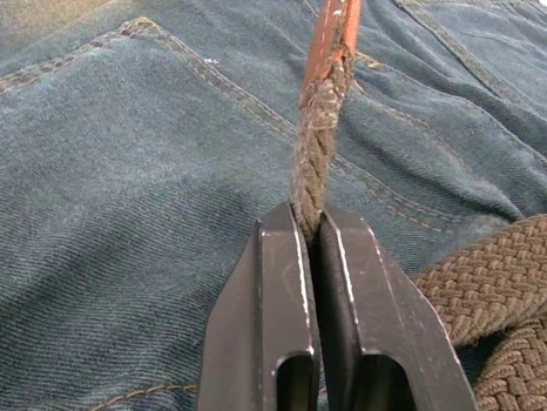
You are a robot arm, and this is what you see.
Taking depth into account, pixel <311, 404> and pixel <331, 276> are 19 millimetres apart.
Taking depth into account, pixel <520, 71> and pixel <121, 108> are 248 millimetres apart.
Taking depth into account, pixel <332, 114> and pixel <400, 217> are 93 millimetres apart.
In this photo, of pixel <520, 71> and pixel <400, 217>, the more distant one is pixel <520, 71>.
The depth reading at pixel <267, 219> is 82 millimetres.
